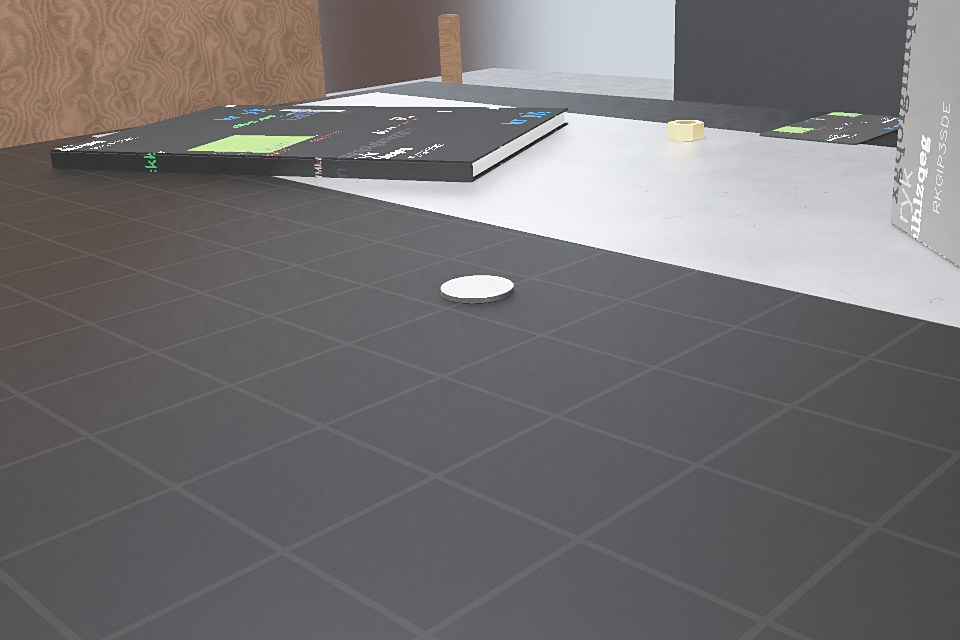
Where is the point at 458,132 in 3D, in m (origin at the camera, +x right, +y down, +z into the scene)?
(-0.011, -0.097, 0.551)

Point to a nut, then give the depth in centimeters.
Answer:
[685,130], 54.9 centimeters

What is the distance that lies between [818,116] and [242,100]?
19.78 inches

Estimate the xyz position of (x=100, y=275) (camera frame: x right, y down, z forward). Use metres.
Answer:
(-0.129, -0.015, 0.363)

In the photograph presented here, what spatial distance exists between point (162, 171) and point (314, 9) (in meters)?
0.45

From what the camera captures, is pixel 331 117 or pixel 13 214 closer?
pixel 13 214

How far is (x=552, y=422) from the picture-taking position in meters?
0.24

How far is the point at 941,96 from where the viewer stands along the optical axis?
1.098 feet

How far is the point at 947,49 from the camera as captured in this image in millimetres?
329

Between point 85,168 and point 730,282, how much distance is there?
1.195 ft

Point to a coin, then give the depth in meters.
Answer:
[477,289], 0.323 meters

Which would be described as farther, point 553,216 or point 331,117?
point 331,117

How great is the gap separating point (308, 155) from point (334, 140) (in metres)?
0.04

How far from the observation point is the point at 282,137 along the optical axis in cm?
56.0

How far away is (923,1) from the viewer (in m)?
0.34

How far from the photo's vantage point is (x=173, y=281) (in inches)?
13.87

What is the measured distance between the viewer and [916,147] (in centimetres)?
35.5

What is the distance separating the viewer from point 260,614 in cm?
17.2

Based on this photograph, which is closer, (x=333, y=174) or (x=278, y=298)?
(x=278, y=298)
